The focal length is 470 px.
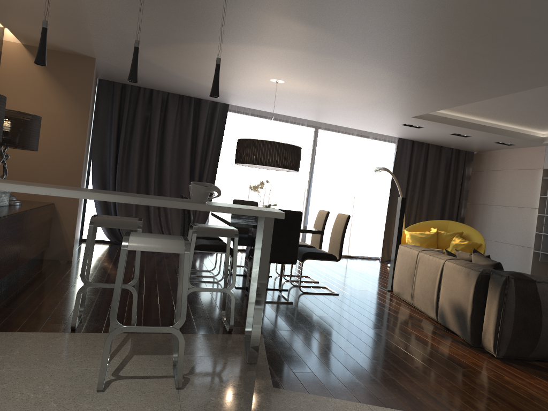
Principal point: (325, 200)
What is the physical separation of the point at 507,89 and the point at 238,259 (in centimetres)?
469

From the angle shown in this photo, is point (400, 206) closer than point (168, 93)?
Yes

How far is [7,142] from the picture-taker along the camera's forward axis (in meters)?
4.57

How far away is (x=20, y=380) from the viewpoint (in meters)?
2.43

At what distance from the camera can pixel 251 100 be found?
7.27 metres

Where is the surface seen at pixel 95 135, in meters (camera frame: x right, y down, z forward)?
(-3.55, -1.01, 7.26)

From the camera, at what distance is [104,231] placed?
749 centimetres

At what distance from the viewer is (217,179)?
8.26 metres

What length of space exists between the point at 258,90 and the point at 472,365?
4520 mm

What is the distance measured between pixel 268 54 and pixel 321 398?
337cm

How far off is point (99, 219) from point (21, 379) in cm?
120

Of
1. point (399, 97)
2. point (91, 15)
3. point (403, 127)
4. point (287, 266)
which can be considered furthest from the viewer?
point (403, 127)

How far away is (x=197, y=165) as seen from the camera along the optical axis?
7.91 metres

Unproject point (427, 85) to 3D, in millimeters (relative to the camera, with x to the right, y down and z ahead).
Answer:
(1126, -1273, 5214)

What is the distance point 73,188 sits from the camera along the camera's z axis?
9.44 ft

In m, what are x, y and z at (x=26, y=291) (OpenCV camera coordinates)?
(-2.64, 0.80, 4.15)

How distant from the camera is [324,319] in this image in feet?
14.4

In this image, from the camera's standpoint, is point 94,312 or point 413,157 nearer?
point 94,312

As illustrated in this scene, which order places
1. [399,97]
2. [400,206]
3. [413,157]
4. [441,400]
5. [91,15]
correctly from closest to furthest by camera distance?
[441,400] < [91,15] < [399,97] < [400,206] < [413,157]

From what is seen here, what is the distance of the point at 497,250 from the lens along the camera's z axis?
29.7 ft

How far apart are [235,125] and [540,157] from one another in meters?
5.42

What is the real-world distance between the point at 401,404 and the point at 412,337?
149 cm

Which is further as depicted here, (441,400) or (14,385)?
(441,400)
